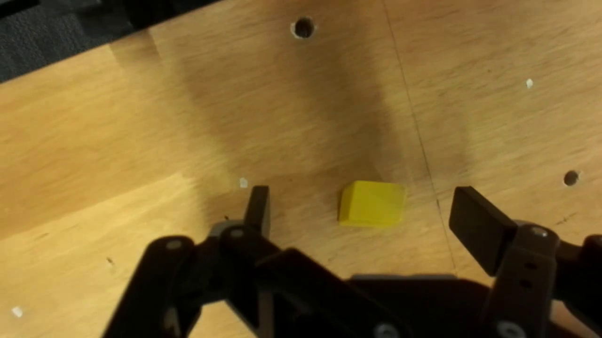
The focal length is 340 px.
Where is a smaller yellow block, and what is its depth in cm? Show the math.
Pixel: (373, 200)
Opposite edges: (340, 202), (404, 205)
Apparent size = sqrt((404 - 340)^2 + (205 - 202)^2) = 64 px
Real size: about 3.2 cm
Depth = focal length * real size / apparent size = 340 * 3.2 / 64 = 17.0 cm
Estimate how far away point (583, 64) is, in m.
0.185
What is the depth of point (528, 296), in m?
0.079
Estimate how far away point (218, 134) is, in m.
0.174
